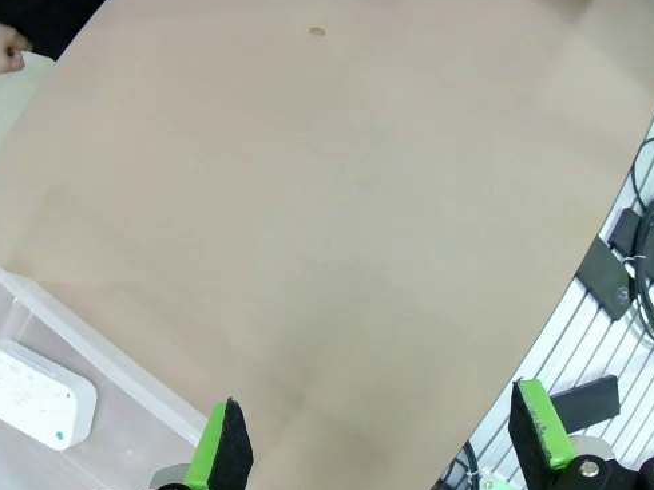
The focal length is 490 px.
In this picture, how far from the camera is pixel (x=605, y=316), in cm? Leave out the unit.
59
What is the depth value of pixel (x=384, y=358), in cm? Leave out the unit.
45
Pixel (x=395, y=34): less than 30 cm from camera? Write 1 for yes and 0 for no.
0
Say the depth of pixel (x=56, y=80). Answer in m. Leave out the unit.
0.47
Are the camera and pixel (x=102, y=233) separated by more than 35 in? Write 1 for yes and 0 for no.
0
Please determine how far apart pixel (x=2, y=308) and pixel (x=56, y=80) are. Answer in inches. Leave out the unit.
10
